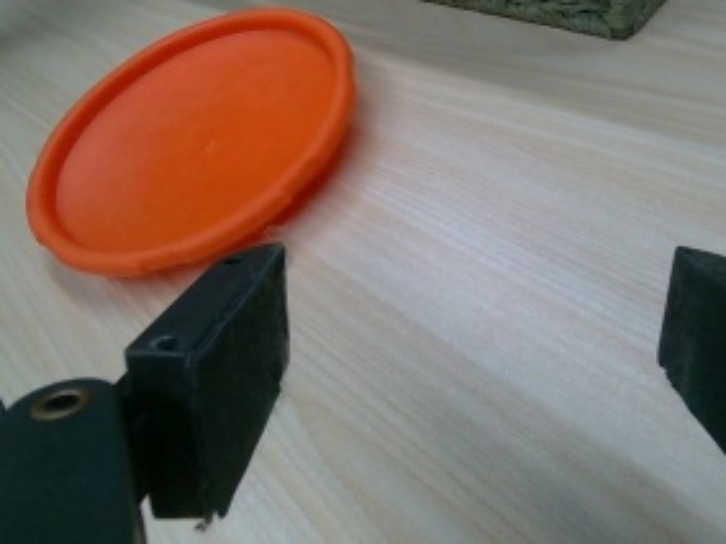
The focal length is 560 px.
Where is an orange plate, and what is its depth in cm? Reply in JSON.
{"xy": [183, 152], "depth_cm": 25.1}
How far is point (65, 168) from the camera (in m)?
0.254
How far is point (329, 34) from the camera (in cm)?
24.7
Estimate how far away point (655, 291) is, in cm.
15.3
